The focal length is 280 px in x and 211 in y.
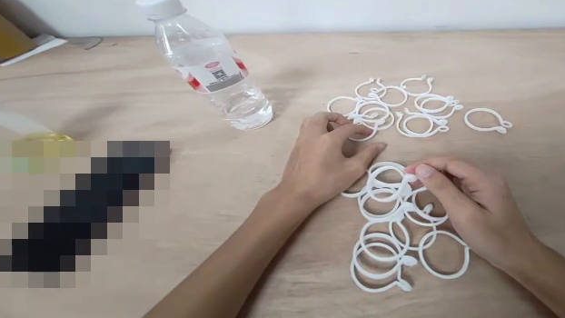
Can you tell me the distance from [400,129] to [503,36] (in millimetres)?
331

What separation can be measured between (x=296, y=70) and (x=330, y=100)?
0.115 metres

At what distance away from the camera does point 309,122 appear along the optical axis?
0.328m

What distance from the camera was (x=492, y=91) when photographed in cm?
31.9

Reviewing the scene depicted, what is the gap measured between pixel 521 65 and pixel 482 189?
31.0 centimetres

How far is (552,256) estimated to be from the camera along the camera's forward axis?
0.663ft

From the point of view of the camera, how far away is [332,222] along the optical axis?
31.6cm

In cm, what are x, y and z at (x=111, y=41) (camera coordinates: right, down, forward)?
(-38.5, -35.0, 68.7)

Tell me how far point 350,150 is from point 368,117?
0.197 ft

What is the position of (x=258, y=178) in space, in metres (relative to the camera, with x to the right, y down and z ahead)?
(-0.024, 0.026, 0.364)

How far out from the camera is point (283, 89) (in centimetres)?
44.1

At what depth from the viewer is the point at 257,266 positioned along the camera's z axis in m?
0.283

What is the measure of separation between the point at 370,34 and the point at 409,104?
0.246 metres

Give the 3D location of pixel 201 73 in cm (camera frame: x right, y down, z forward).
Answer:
(-8.2, -11.2, 29.5)

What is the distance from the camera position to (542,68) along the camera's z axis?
0.311 meters

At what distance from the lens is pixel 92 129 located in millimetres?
502

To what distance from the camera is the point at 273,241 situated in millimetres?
282

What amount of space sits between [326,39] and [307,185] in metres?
0.383
